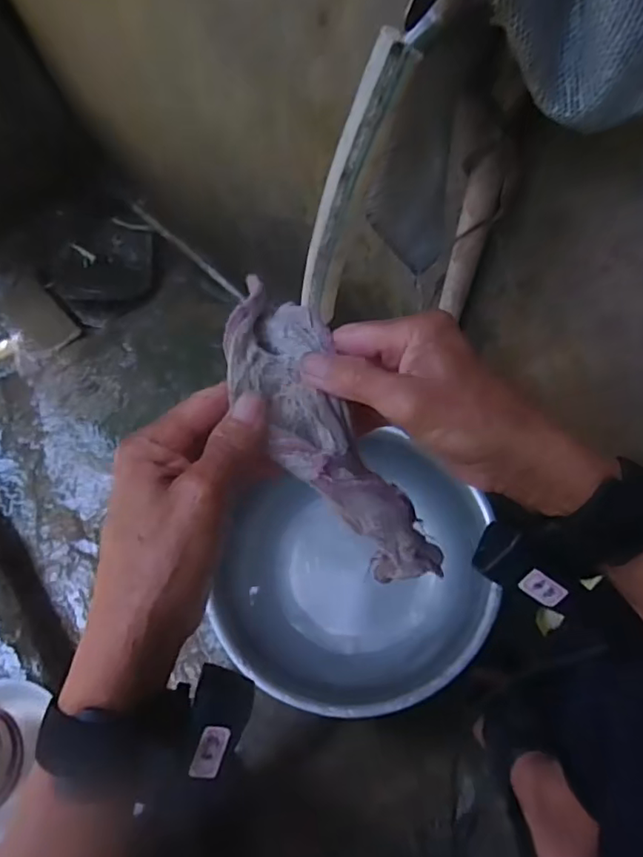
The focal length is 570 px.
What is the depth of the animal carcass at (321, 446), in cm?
34.5
